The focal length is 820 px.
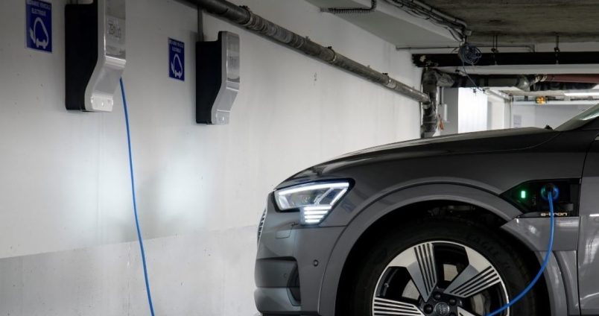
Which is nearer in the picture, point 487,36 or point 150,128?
point 150,128

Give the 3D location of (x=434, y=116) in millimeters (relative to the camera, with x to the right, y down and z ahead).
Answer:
(2487, -761, 15008)

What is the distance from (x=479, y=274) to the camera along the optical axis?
337 centimetres

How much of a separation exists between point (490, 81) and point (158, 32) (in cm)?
1201

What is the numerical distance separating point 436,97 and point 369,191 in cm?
1261

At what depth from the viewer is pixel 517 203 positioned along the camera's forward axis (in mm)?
3295

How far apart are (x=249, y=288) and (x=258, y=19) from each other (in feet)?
7.69

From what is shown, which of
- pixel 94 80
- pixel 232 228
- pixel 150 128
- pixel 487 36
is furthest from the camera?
pixel 487 36

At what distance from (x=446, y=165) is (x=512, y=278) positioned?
1.73 feet

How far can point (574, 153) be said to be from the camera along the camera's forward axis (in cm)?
328

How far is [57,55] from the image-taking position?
453cm

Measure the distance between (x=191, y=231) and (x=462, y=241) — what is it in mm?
3157

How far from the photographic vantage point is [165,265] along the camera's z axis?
578 centimetres

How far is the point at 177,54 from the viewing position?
5879 millimetres

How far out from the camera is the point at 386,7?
31.4ft

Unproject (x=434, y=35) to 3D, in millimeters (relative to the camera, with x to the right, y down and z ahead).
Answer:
(1886, -1710, 11383)

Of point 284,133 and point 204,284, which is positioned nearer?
point 204,284

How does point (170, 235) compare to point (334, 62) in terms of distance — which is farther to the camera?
point (334, 62)

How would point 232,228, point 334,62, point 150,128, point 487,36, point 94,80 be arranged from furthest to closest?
point 487,36
point 334,62
point 232,228
point 150,128
point 94,80

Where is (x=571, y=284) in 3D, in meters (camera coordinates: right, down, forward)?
(1.07, 0.50, 3.20)

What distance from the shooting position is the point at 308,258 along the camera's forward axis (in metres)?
3.48

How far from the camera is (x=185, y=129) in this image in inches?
236

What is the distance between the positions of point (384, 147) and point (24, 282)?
200cm
